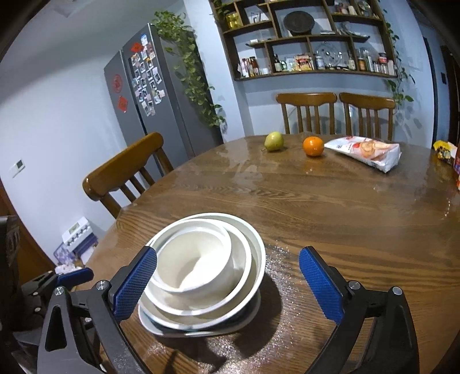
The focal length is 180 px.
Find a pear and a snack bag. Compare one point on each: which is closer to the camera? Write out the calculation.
Pear: pixel (273, 141), depth ≈ 49.8 cm
Snack bag: pixel (365, 151), depth ≈ 32.3 cm
Compare the depths: 32.3 < 49.8
Answer: snack bag
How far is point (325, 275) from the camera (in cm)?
7.7
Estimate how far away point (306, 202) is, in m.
0.298
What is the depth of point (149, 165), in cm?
154.1
